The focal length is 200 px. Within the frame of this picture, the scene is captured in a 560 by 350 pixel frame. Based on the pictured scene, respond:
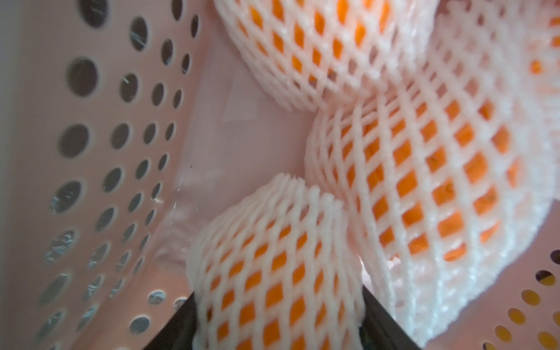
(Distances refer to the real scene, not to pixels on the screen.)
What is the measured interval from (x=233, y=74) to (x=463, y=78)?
9.4 cm

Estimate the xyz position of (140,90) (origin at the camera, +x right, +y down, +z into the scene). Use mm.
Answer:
(-46, -26, 65)

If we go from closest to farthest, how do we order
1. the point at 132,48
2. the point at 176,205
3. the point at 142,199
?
the point at 132,48, the point at 142,199, the point at 176,205

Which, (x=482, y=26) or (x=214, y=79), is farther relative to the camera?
(x=214, y=79)

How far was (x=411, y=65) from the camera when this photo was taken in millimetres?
71

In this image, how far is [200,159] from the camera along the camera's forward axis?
0.374 feet

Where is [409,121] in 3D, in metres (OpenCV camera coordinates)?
(0.044, -0.017, 0.065)

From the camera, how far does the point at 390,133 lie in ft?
0.219

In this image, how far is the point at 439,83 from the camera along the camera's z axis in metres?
0.068

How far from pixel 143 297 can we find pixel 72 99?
10.4cm

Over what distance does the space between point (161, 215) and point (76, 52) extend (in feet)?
0.294

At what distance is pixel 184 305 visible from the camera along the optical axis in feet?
0.204

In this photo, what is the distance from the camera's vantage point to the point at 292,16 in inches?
2.37

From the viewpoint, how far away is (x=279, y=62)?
0.243ft

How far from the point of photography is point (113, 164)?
67 millimetres

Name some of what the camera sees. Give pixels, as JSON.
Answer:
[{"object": "net", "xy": [272, 227]}]

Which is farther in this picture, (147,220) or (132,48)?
(147,220)

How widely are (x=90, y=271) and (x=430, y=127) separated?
0.433 ft
